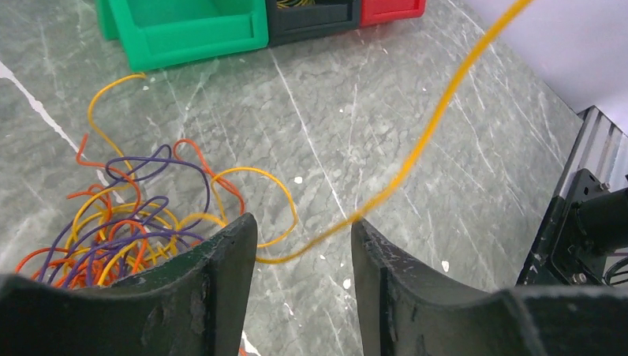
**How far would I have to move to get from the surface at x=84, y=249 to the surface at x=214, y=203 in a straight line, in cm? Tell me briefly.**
Best guess: 9 centimetres.

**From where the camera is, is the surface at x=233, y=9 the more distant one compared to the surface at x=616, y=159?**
No

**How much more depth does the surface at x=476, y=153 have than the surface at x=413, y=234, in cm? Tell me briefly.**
About 9 centimetres further away.

